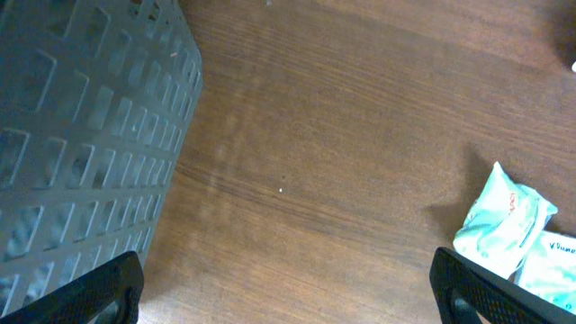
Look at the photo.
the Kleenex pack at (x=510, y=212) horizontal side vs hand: Right
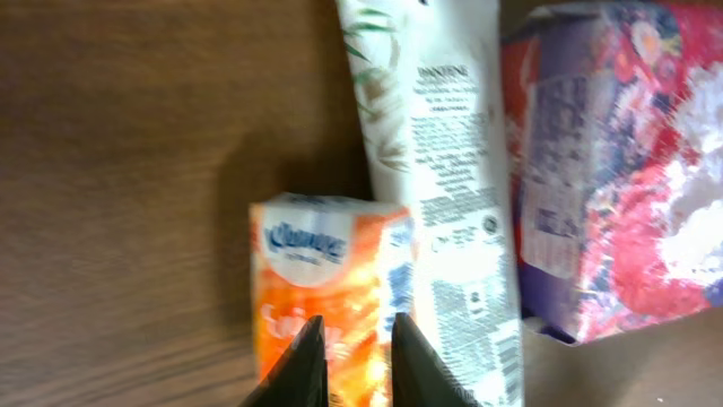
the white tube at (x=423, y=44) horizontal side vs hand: Right
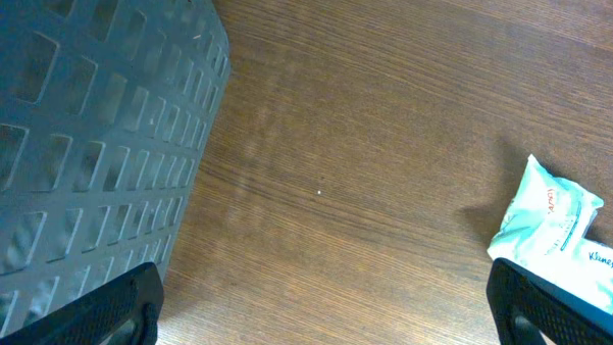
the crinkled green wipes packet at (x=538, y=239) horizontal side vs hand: Right
